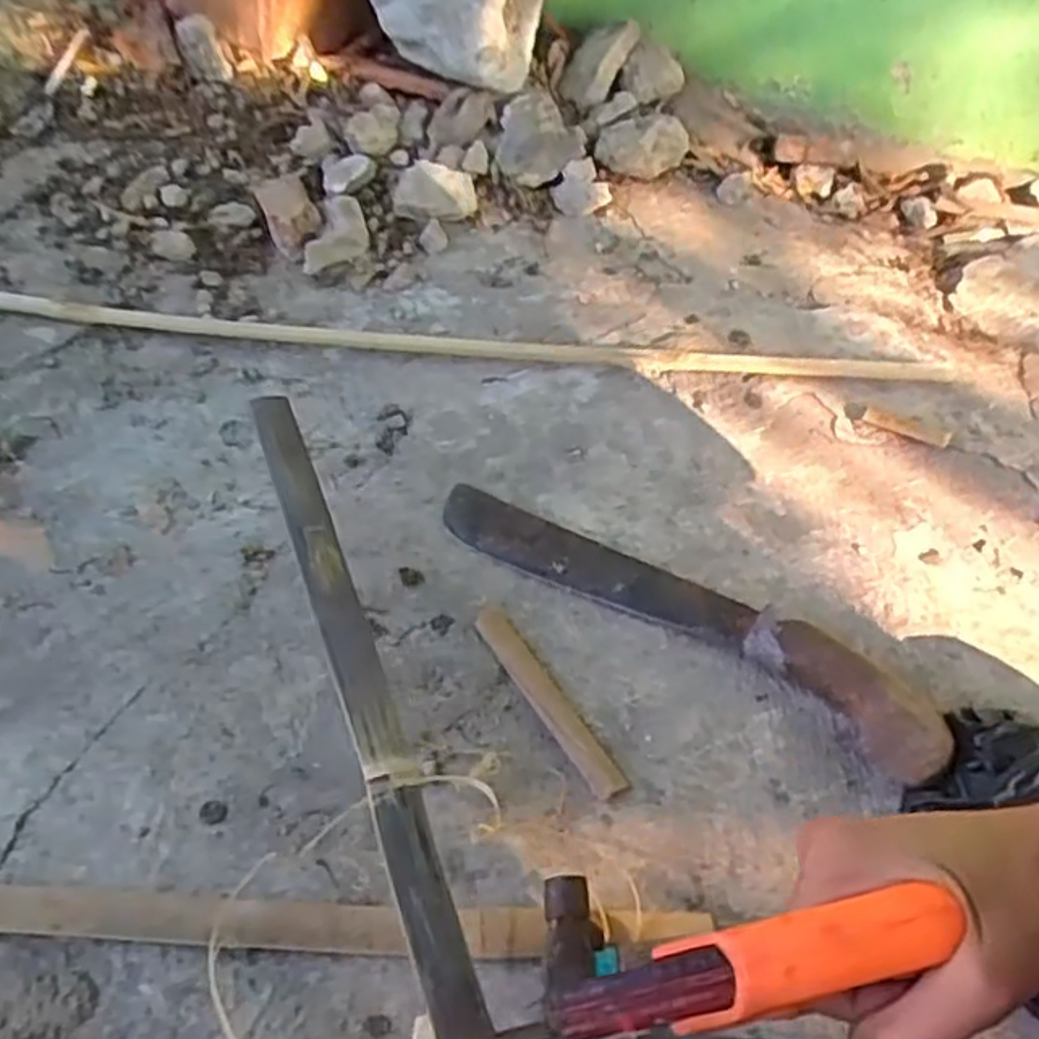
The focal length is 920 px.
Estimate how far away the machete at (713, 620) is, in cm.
63.8
